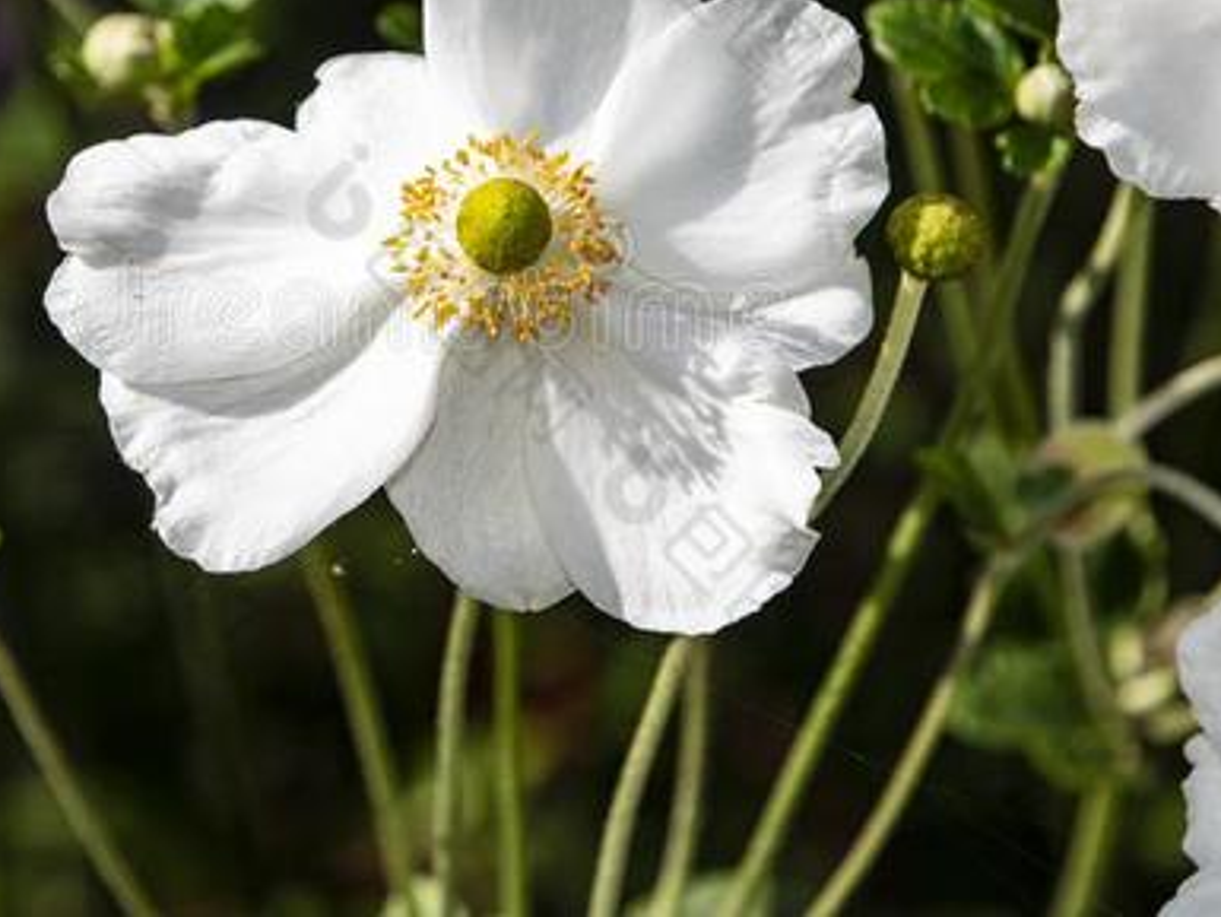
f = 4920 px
- sensor-to-white flower petal at pixel [750, 163] distance: 16.8 inches
- distance camera to the large white flower at pixel [505, 283]: 17.0 inches
- camera-to-green leaf at pixel [949, 58] distance: 17.4 inches
- camera depth of point [293, 455]: 16.8 inches
- measured depth of point [388, 296]: 17.1 inches
- the green stem at pixel [363, 718] depth from viewpoint: 18.0 inches
